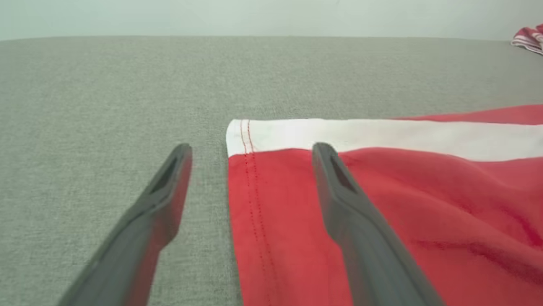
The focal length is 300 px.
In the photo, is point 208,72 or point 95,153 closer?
point 95,153

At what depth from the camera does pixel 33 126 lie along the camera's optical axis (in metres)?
0.229

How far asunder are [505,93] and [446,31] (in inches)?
15.48

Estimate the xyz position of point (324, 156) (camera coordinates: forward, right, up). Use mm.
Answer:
(99, 17, -1)

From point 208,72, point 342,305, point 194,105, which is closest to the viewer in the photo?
point 342,305

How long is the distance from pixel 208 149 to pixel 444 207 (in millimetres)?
160

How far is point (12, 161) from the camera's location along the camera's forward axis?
20.2 cm

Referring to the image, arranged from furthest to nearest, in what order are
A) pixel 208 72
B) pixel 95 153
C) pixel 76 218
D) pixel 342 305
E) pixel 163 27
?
pixel 163 27, pixel 208 72, pixel 95 153, pixel 76 218, pixel 342 305

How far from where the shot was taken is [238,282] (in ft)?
0.549

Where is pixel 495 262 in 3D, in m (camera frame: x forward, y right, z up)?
(0.175, 0.127, -0.062)

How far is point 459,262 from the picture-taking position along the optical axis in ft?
0.566

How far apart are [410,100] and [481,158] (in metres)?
0.097

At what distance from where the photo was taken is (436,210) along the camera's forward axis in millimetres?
178

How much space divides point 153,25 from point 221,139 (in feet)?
1.401

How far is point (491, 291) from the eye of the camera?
0.166m

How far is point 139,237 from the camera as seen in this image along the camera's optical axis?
0.072 m

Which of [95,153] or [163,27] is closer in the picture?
[95,153]

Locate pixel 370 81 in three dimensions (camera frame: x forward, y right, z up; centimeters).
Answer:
(32.5, 10.5, 7.7)

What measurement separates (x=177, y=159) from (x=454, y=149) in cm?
21.6

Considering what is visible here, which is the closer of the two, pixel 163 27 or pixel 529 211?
pixel 529 211

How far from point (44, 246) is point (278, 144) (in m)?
0.161

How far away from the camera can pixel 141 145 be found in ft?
0.734

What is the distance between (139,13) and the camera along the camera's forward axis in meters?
0.524
